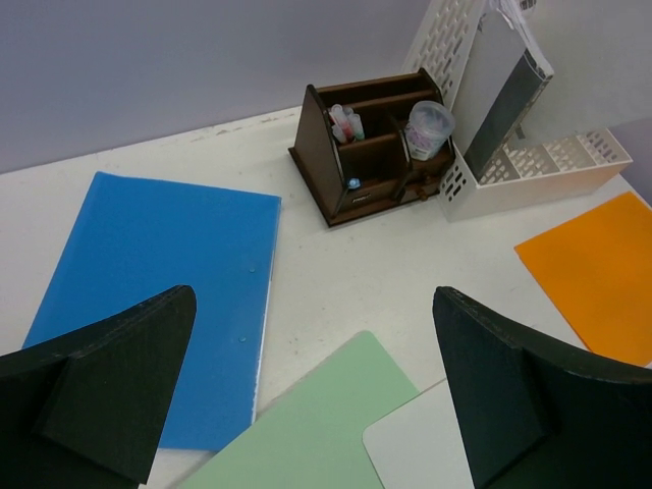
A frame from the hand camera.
Give me the depth of point (x=355, y=271).
A. 34.1 centimeters
B. 84.4 centimeters
C. 53.7 centimeters
Answer: C
Is it more than 100 centimeters from the camera to point (x=627, y=325)?
A. Yes
B. No
Answer: B
How far is point (x=443, y=454) from where the picture was taken?
A. 44.6 centimeters
B. 81.9 centimeters
Answer: A
Which of these two is further from the camera: point (x=345, y=24), point (x=158, y=457)?
A. point (x=158, y=457)
B. point (x=345, y=24)
Answer: B
